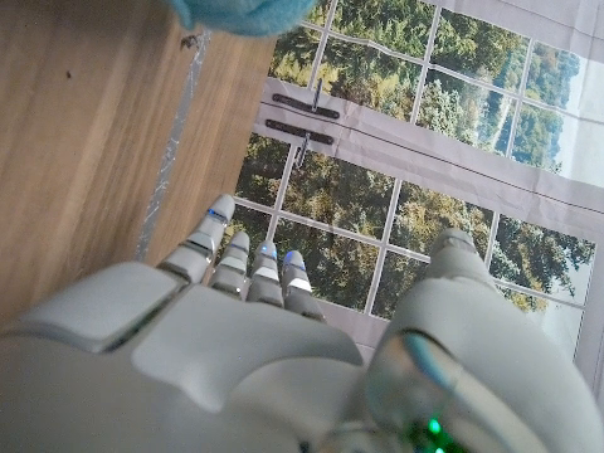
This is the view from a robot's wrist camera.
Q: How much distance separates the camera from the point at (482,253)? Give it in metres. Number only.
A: 0.513
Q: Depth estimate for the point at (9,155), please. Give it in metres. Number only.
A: 0.108
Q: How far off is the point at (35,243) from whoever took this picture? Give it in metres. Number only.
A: 0.128
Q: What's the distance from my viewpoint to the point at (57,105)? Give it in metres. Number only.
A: 0.122
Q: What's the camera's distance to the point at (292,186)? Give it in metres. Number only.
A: 0.503
